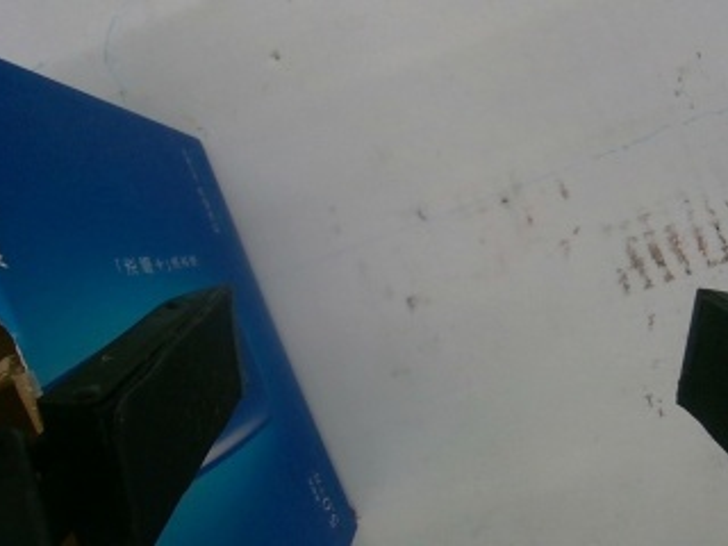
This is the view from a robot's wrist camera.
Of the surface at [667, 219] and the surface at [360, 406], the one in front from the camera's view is the surface at [667, 219].
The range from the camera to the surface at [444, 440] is 11.3 inches.
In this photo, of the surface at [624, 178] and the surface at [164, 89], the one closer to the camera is the surface at [624, 178].
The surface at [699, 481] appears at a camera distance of 10.4 inches.
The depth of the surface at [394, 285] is 11.1 inches.
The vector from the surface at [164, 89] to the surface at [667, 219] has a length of 11.5 inches.
